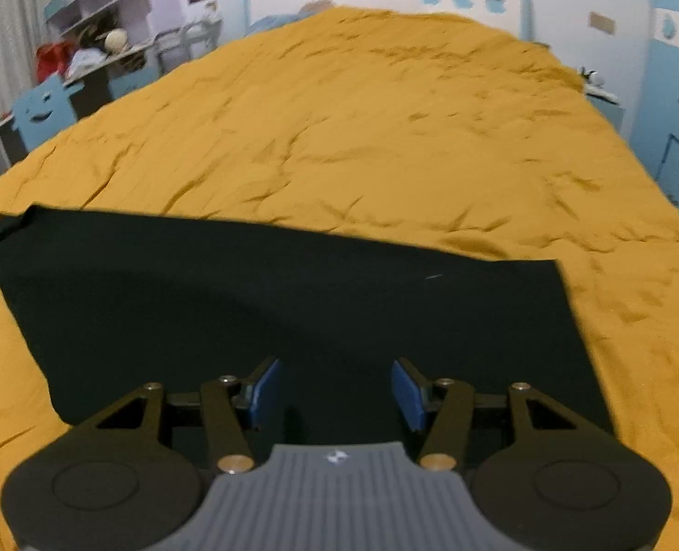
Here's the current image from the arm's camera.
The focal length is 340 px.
- At what distance from the camera does the surface at (132, 204) appear?
- Its depth is about 0.412 m.
- closer one? the headboard wall at (388, 1) / the surface at (342, 425)
- The surface at (342, 425), it seems.
- How much is the distance from the bed at (365, 126) to the headboard wall at (388, 1)?
- I get 1.433 m.
- depth from camera for the bed at (365, 126)
- Looks like 0.514 m.
- I want to know how far the surface at (533, 286) is from the camera.
- The depth is 0.223 m.
- How much more remote from the camera is the surface at (357, 25) than the surface at (427, 60)?
- Roughly 0.196 m.
- What distance separates the surface at (63, 149) from the camera?
- 0.615 m from the camera.
